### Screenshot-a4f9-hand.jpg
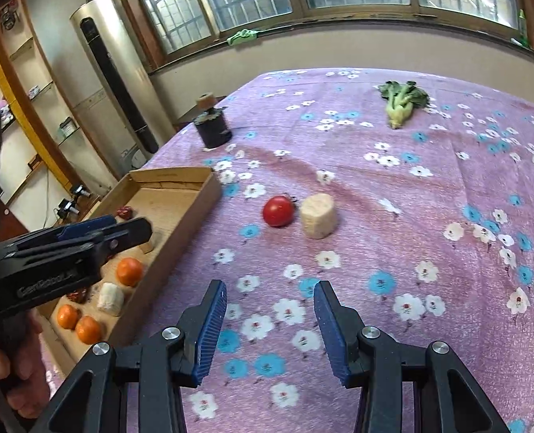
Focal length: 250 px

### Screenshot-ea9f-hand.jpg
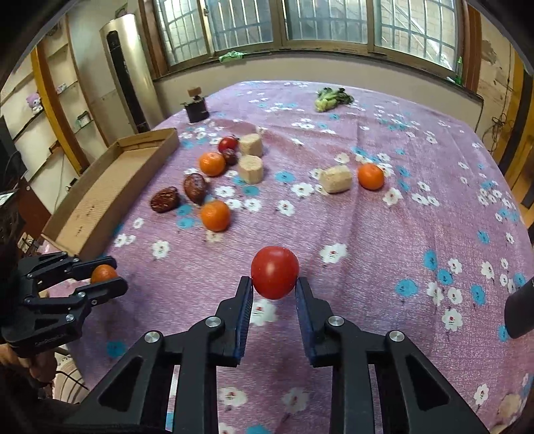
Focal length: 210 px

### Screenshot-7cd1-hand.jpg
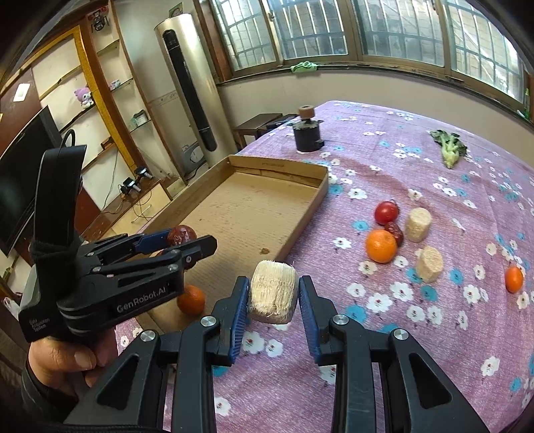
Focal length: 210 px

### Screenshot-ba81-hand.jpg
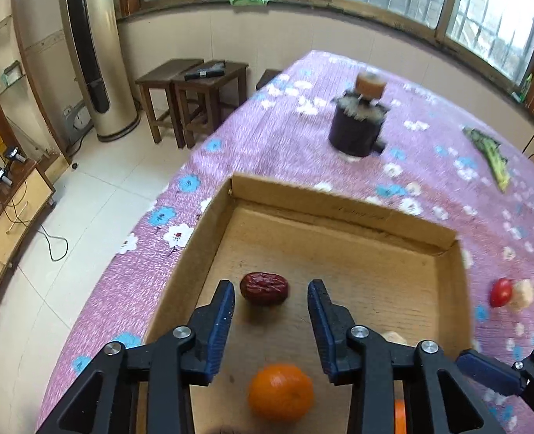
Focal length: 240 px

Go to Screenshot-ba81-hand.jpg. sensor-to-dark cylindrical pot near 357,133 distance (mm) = 236
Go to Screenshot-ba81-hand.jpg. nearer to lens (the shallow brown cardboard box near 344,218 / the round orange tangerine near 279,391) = round orange tangerine
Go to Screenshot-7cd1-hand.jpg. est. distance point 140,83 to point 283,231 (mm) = 2132
